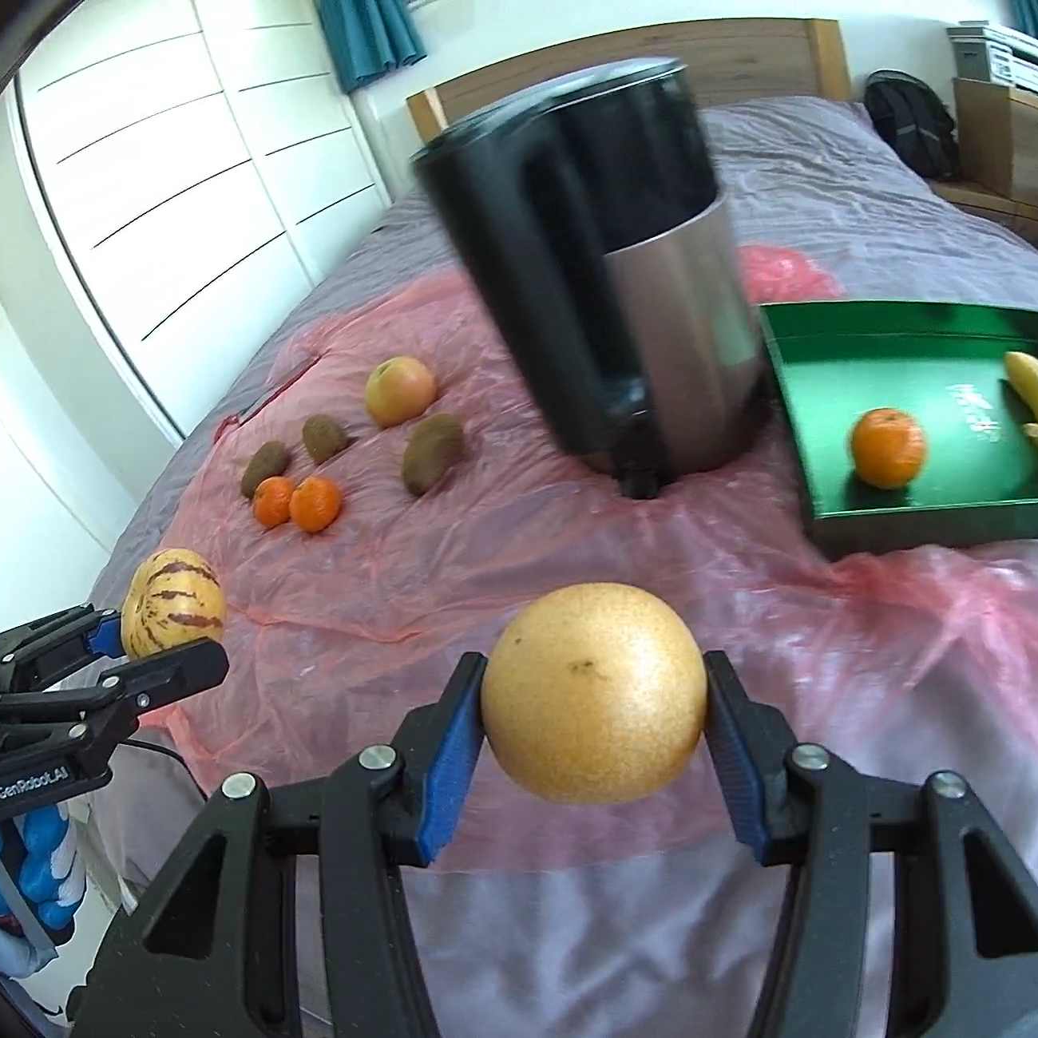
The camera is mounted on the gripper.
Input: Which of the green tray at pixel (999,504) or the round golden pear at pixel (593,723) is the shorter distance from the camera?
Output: The round golden pear sits closer.
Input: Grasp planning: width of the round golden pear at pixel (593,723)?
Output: Roughly 4.7 centimeters.
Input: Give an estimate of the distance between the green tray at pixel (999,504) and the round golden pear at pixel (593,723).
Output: Roughly 21.3 centimeters.
